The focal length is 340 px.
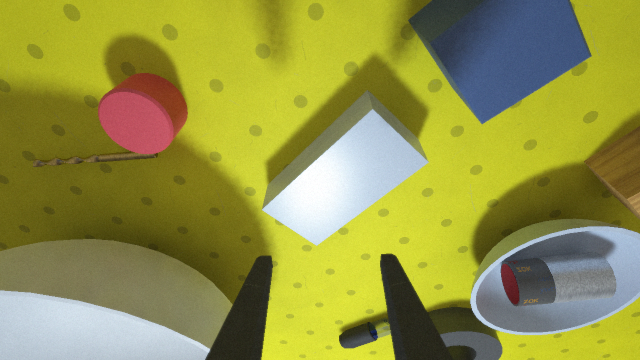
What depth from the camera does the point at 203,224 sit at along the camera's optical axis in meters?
0.206

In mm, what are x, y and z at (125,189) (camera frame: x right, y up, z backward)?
(-110, -5, -191)

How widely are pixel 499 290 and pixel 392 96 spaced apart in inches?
6.14

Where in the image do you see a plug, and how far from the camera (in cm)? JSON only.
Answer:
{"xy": [364, 333], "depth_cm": 25.6}

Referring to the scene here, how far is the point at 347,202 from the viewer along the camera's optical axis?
0.166 m

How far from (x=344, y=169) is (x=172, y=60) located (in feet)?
0.294

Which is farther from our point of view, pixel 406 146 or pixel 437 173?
pixel 437 173

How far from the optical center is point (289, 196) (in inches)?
6.48

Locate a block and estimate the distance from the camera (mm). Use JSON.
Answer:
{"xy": [344, 170], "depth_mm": 155}

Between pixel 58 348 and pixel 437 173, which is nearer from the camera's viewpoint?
pixel 437 173

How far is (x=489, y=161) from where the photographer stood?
6.92 inches

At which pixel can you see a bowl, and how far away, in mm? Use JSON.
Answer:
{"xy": [564, 313], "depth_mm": 219}

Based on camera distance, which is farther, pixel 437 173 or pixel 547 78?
pixel 437 173

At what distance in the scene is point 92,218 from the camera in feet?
0.671

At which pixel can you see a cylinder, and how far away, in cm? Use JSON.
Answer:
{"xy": [143, 113], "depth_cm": 14.0}

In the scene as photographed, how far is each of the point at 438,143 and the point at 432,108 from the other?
0.79 inches

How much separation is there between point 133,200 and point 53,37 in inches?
3.51

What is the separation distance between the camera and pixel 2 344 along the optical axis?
0.737ft

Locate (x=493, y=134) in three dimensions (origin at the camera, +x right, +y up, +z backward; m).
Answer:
(0.085, 0.022, -0.167)

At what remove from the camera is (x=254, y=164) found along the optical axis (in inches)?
7.06

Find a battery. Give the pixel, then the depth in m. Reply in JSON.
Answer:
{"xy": [558, 279], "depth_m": 0.188}

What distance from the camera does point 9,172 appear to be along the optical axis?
0.608 ft
